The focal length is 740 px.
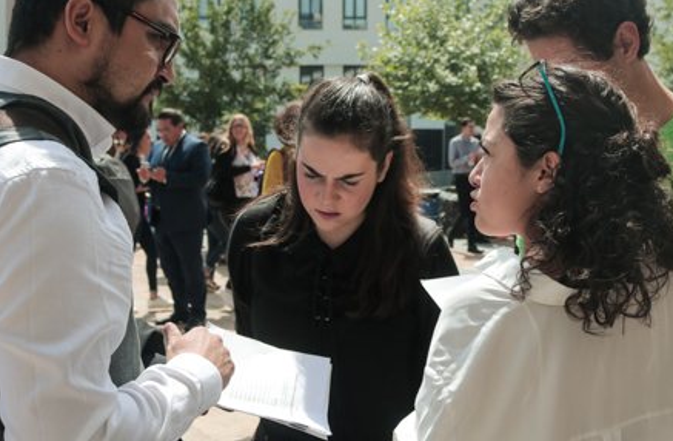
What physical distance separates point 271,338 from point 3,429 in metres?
0.96

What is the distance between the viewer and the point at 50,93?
1.53 meters

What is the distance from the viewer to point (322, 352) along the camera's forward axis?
7.04ft

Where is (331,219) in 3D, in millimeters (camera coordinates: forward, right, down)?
(2188, -14, -3)

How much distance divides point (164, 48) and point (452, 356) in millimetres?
955

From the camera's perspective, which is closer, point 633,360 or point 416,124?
point 633,360

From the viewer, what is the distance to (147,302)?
8.12 m

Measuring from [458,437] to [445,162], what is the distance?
121ft

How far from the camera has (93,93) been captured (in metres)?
1.60

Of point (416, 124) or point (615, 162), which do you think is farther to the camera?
point (416, 124)

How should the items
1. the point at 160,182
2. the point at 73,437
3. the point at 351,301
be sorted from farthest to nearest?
1. the point at 160,182
2. the point at 351,301
3. the point at 73,437

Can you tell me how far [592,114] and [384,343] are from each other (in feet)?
3.15

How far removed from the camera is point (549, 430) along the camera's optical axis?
51.6 inches

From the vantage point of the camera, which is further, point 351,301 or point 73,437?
point 351,301

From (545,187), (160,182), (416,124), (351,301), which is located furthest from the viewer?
(416,124)

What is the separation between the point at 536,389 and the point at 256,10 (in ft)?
99.2

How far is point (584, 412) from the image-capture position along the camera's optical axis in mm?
1348

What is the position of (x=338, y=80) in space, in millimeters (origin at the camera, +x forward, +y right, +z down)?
(2300, 5, -436)

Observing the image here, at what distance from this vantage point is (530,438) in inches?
52.0

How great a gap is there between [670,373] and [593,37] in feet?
2.95

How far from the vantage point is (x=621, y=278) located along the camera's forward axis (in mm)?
1360

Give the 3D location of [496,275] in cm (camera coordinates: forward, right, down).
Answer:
(138, 30, 10)

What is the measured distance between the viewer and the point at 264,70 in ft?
99.7
